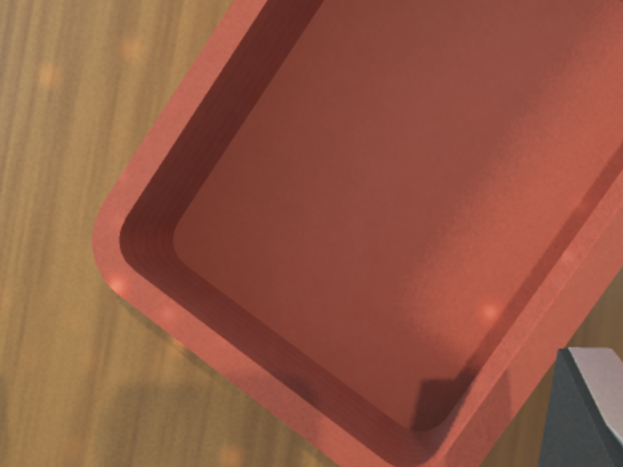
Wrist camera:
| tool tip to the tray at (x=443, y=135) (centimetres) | 9.2 |
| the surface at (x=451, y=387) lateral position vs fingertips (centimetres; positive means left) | -4.7 |
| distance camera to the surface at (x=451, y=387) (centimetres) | 16.5 |
